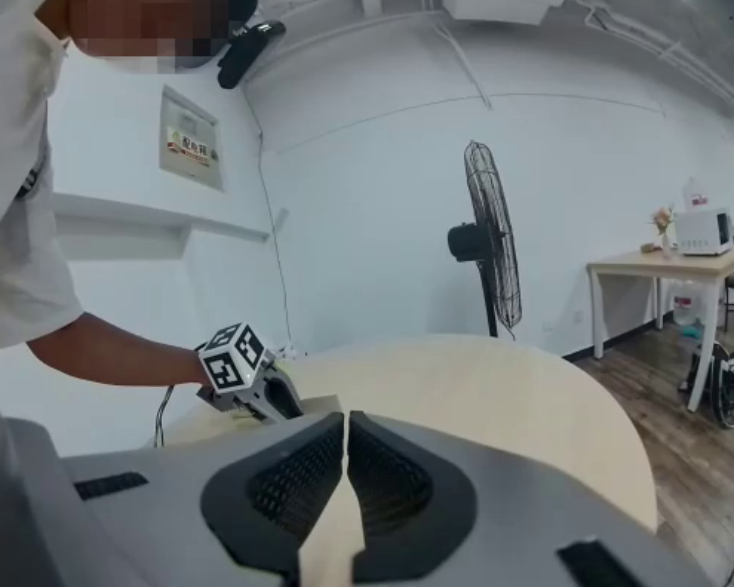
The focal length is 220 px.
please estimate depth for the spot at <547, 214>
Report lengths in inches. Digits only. 53
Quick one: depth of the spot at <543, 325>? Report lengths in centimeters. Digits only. 144
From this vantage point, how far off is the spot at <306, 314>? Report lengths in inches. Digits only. 64
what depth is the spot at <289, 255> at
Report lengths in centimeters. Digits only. 158
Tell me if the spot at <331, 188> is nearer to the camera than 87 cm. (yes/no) no
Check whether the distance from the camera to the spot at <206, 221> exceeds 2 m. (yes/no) no
